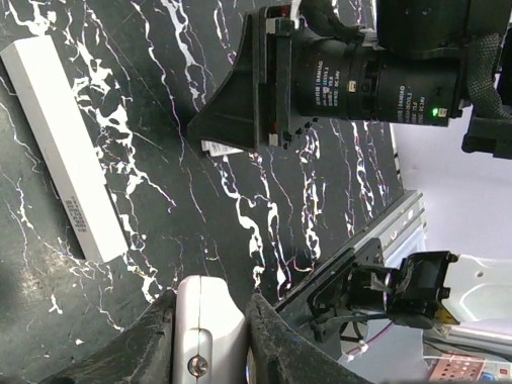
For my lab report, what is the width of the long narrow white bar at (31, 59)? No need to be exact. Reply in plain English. Side to side, the width of the long narrow white bar at (31, 59) is about 0.03 m.
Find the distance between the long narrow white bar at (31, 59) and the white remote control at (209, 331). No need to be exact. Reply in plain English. In the real scene, the long narrow white bar at (31, 59) and the white remote control at (209, 331) are separated by 0.24 m, point to point.
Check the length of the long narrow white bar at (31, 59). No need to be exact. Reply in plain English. Judging from the image, the long narrow white bar at (31, 59) is about 0.15 m long.
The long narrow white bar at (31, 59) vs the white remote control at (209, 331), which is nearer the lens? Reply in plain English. Of the two, the long narrow white bar at (31, 59) and the white remote control at (209, 331), the one nearest the camera is the white remote control.
